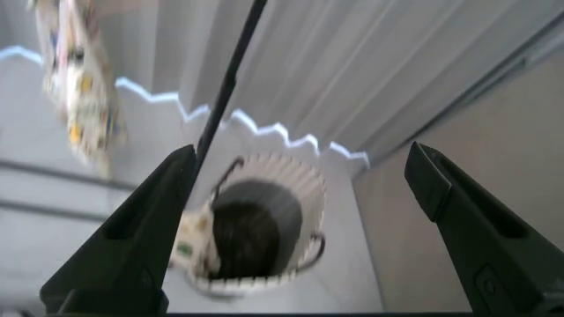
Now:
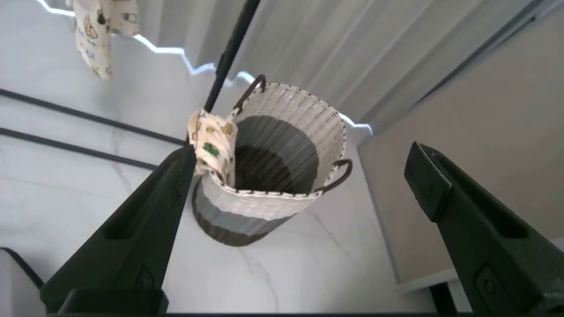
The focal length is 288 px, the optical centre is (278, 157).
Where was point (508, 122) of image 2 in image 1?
[497, 175]
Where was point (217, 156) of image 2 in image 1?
[190, 255]
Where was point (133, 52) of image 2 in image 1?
[128, 104]
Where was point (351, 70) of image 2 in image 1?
[343, 109]
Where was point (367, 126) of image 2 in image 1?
[364, 156]
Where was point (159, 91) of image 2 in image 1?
[152, 143]
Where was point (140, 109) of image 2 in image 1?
[134, 165]
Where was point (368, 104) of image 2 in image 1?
[366, 134]
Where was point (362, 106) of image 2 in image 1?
[359, 138]
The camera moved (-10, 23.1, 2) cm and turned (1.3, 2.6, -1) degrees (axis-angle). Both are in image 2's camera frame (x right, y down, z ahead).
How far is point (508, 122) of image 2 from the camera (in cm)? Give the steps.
Match in image 1: (497, 175)
Lens distortion: small
Corrected for the turn = (497, 175) rotated by (-1.3, -2.6, 1) degrees = (477, 184)
Shift in y = 184 - 122 = 62 px
Pixels from centre = 184 - 157 = 27 px
Depth = (focal length × move down - pixels from centre × move ahead) / shift = (288 × 23.1 - 27 × 2) / 62 = (6652.8 - 54) / 62 = 6598.8 / 62 = 106.4 cm
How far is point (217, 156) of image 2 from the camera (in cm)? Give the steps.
Match in image 1: (190, 255)
Lens distortion: small
Corrected for the turn = (190, 255) rotated by (-1.3, -2.6, 1) degrees = (173, 262)
Shift in y = 262 - 156 = 106 px
Pixels from centre = 262 - 157 = 105 px
Depth = (focal length × move down - pixels from centre × move ahead) / shift = (288 × 23.1 - 105 × 2) / 106 = (6652.8 - 210) / 106 = 6442.8 / 106 = 60.8 cm
